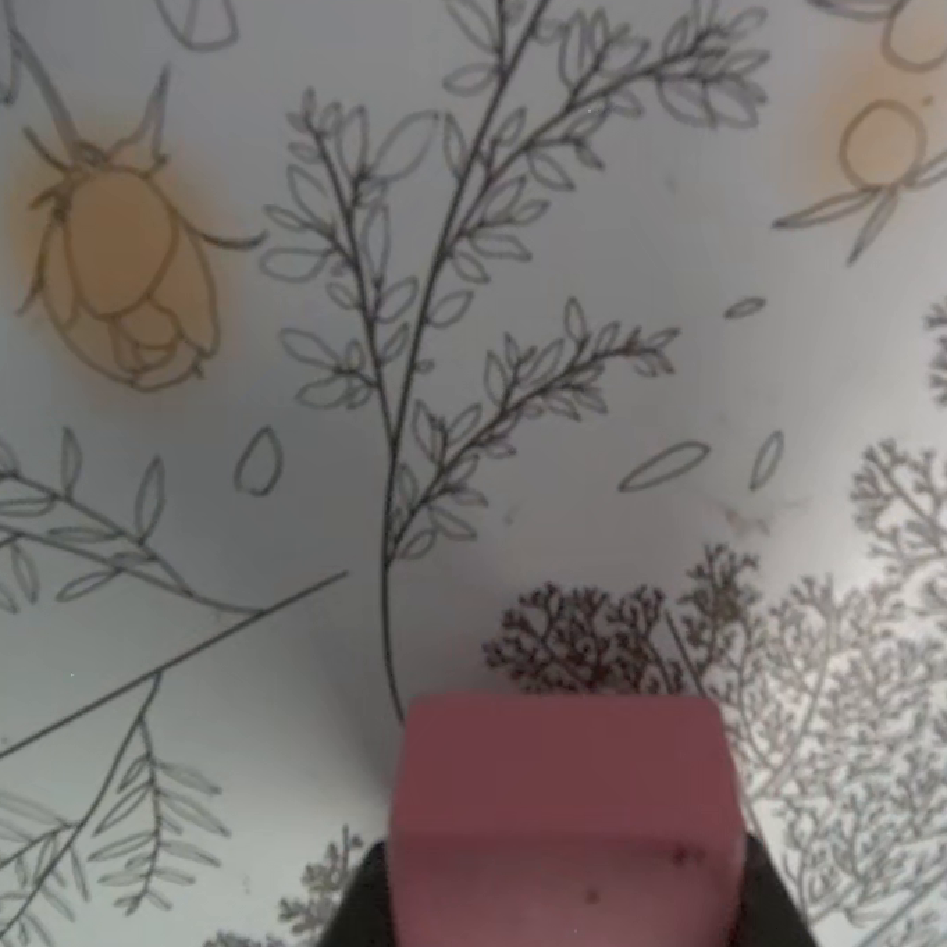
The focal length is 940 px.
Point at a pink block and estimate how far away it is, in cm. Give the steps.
Pixel: (563, 844)
Edge pixels: (397, 939), (727, 939)
Size in the image = 727 − 397 = 330 px
True size ≈ 2.9 cm
Distance from the camera = focal length × true size / size in the image = 940 × 2.9 / 330 = 8.3 cm
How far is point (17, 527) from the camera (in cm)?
9.7
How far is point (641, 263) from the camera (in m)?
0.084
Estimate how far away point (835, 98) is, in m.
0.079
